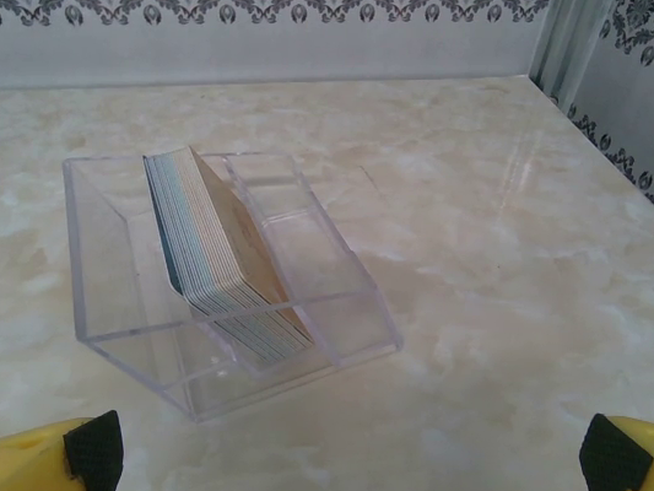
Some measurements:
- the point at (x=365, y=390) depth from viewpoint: 20.2 cm.
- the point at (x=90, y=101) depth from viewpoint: 37.9 cm.
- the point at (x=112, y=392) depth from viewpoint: 19.9 cm.
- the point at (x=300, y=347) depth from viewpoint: 20.1 cm.
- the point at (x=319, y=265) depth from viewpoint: 25.6 cm.
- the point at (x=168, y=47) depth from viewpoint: 41.6 cm.
